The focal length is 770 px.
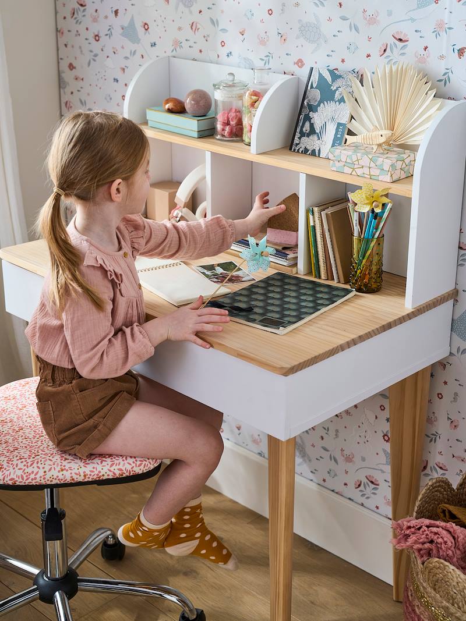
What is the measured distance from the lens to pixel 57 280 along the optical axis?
150 cm

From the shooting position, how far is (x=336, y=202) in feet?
5.99

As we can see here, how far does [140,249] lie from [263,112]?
16.9 inches

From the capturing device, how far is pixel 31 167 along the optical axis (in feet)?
8.50

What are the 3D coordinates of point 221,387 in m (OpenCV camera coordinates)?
(-0.02, 0.16, 1.55)

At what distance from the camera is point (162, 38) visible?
2195 mm

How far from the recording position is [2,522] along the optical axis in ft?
7.34

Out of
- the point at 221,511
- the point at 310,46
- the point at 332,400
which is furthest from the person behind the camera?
the point at 221,511

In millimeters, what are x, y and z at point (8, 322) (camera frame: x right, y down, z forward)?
(-738, 38, 2543)

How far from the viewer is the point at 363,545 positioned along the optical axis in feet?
6.85

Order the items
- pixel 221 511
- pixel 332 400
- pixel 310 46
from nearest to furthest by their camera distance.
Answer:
pixel 332 400, pixel 310 46, pixel 221 511

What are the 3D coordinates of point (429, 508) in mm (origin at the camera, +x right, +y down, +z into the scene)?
(409, 412, 1611)

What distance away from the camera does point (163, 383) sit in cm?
170

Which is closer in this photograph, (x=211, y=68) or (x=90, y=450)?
(x=90, y=450)

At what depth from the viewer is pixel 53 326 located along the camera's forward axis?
155 centimetres

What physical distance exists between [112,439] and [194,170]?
0.81 m

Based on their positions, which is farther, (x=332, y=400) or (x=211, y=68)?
(x=211, y=68)

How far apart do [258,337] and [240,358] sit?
7 centimetres

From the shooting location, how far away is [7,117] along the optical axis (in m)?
2.35

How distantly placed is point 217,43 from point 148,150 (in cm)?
59

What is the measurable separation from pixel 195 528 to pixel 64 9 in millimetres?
1663

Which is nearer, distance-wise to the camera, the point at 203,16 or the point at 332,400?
the point at 332,400

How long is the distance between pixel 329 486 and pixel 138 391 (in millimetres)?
682
